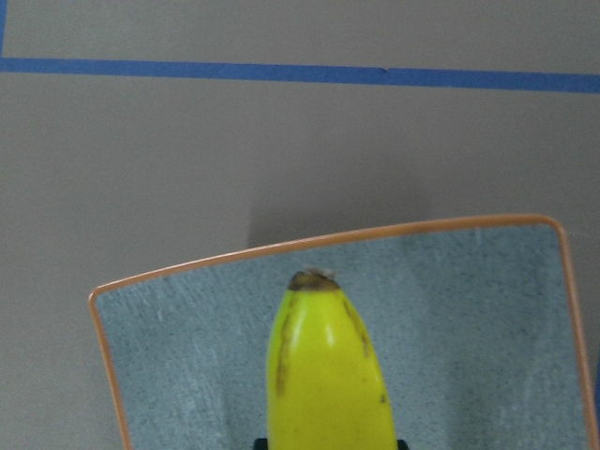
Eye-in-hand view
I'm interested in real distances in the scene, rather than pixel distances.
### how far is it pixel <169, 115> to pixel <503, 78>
It's about 20.4 cm.

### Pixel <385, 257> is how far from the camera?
About 22.4 cm from the camera.

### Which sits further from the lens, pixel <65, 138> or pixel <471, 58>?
I think pixel <65, 138>.

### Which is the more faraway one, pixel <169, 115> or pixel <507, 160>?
Pixel <169, 115> is the more distant one.

